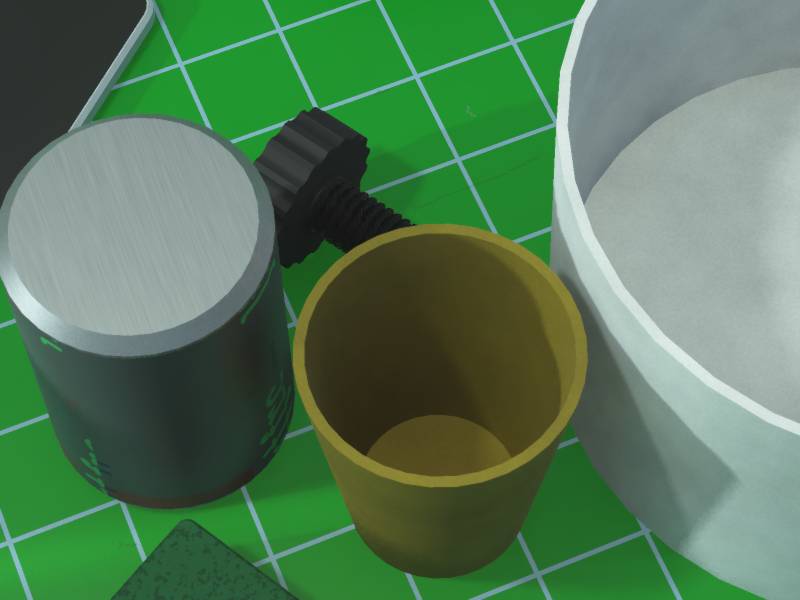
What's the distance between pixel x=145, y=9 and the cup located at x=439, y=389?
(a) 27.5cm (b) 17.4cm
(b)
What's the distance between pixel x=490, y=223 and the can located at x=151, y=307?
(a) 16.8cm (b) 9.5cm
(a)
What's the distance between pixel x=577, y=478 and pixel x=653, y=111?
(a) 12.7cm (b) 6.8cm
(a)
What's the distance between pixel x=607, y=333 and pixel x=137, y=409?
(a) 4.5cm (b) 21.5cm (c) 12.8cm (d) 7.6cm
(c)
